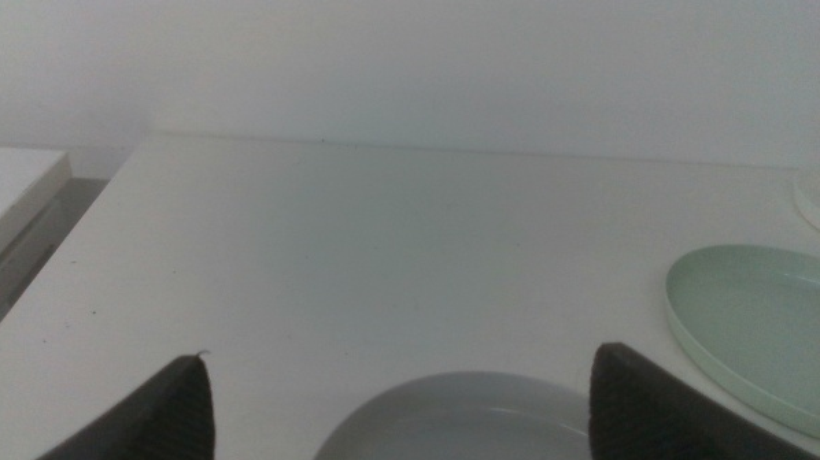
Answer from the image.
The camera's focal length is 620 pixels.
Compared with the jaws, the mint green bowl at (742, 288) is off to the right.
Along the tool axis, the mint green bowl at (742, 288) sits beyond the tool tip by 30.8 cm.
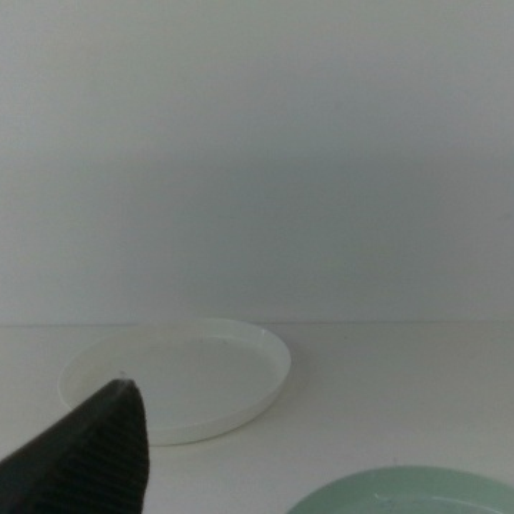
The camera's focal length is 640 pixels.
Compared with the jaws, the mint green bowl at (403, 490) is off to the right.
Along the tool axis, the mint green bowl at (403, 490) sits beyond the tool tip by 24.4 cm.
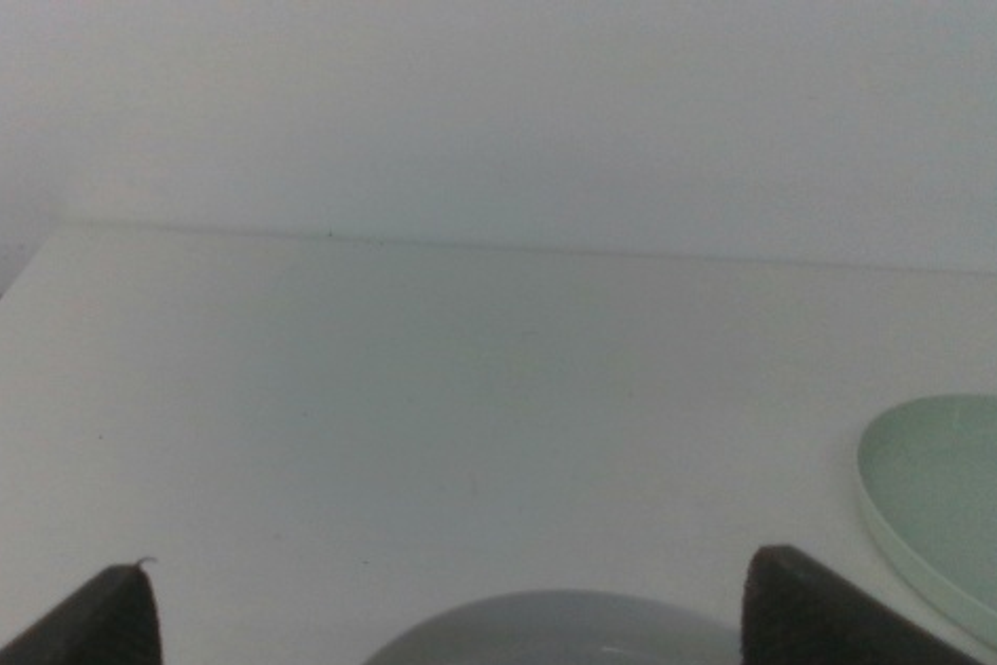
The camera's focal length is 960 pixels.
Compared with the jaws, the mint green bowl at (976, 463) is off to the right.
Along the tool axis, the mint green bowl at (976, 463) sits beyond the tool tip by 30.5 cm.
